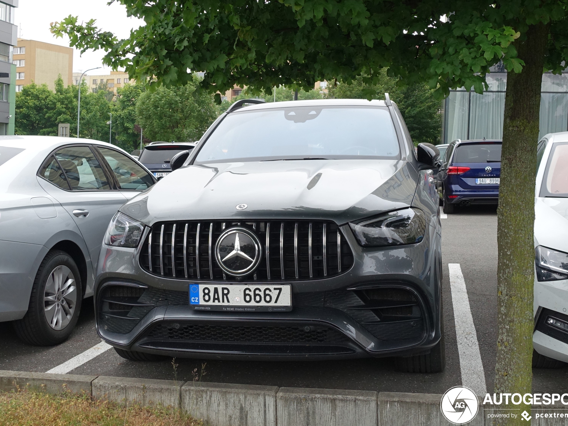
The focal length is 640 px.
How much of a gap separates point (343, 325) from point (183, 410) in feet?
2.89

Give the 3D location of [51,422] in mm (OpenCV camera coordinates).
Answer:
(-1075, 973, 2966)

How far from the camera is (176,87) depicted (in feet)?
9.63

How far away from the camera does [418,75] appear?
8.53ft

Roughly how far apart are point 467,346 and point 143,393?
2320 millimetres

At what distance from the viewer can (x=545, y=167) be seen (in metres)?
4.84

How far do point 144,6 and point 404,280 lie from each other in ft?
5.76

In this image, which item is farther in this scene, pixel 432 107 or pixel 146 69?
pixel 432 107

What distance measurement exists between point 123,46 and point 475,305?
3902 millimetres

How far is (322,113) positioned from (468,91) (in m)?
2.78

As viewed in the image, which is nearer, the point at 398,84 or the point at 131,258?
the point at 398,84

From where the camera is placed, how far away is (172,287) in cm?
332

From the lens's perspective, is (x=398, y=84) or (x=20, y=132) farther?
(x=20, y=132)

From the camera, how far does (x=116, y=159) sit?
578 centimetres

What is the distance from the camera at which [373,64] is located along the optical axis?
105 inches

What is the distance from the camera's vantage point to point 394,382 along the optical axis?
3.69 metres

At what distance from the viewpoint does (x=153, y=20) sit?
7.93ft

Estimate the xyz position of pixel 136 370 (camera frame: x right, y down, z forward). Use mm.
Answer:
(-922, 987, 4011)

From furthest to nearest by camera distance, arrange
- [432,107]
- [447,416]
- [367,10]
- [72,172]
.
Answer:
[432,107] → [72,172] → [447,416] → [367,10]

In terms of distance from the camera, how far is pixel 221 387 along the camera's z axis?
3133 mm

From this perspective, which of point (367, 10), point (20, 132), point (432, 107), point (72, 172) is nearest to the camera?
point (367, 10)

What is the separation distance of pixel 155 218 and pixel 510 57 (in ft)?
6.62

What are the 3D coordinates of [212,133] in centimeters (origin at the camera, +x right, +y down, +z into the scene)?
(-58, -65, 519)
